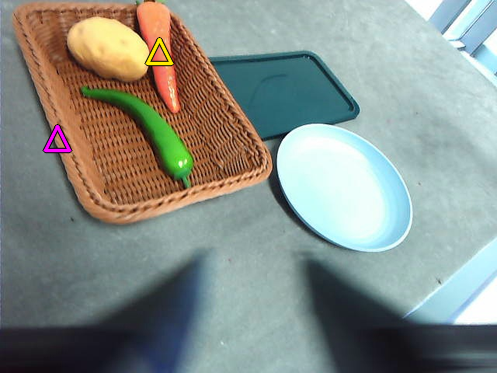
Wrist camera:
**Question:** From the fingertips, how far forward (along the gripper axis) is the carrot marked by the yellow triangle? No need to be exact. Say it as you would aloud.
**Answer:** Thirty-five centimetres

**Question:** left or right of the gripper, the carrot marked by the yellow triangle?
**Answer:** Left

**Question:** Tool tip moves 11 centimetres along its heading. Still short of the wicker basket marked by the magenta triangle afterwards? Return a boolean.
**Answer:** True

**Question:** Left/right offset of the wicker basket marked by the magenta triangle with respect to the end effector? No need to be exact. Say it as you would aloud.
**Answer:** Left by eighteen centimetres

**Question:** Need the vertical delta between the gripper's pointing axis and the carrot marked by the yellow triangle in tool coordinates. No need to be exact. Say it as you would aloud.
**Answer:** Up by eight centimetres

